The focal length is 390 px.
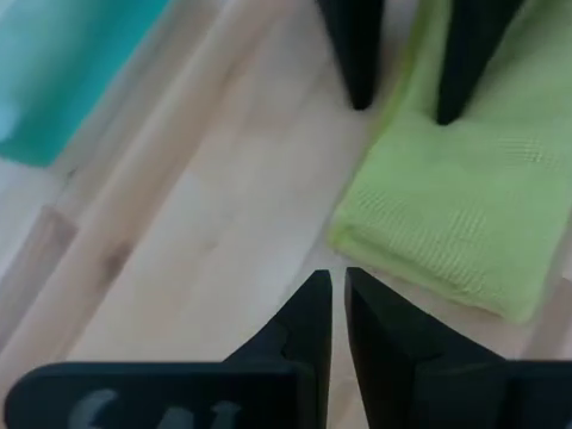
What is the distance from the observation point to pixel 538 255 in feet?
0.41

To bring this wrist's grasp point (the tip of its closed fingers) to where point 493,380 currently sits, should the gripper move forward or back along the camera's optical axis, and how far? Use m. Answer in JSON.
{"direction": "back", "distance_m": 0.073}

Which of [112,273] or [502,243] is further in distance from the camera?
[112,273]

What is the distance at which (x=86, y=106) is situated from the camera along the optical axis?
0.25 metres

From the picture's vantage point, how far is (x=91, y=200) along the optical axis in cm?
23.0

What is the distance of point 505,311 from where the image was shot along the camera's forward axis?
0.13 metres

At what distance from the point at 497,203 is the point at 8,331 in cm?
25.7

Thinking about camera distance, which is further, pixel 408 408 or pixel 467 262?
pixel 467 262

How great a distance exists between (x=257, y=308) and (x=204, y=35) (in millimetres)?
172

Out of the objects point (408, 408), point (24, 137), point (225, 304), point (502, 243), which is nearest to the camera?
point (408, 408)

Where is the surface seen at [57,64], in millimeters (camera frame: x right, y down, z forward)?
(-134, -88, 230)

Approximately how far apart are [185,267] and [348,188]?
88mm

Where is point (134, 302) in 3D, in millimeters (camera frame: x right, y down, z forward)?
(-76, 44, 196)

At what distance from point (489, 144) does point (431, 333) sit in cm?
10.3

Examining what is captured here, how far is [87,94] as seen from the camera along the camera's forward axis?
25.1 cm

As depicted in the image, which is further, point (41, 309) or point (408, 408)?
point (41, 309)

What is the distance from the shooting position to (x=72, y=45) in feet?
0.76

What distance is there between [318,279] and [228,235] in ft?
0.33

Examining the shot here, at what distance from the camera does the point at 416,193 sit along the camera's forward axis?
14.6 cm

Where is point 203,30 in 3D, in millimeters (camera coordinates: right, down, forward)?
(-52, -115, 242)

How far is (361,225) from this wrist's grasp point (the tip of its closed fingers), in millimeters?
46

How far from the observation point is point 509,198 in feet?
0.44

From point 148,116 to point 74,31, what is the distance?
0.06 meters

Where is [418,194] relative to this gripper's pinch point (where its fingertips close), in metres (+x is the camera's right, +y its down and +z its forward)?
(0.037, -0.028, 0.036)

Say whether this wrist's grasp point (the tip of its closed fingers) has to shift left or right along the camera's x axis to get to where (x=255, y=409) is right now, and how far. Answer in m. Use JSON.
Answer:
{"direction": "left", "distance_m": 0.017}

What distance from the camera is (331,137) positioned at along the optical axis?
0.18 m

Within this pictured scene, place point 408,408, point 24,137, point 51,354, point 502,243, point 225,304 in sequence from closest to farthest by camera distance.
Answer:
point 408,408
point 502,243
point 225,304
point 51,354
point 24,137
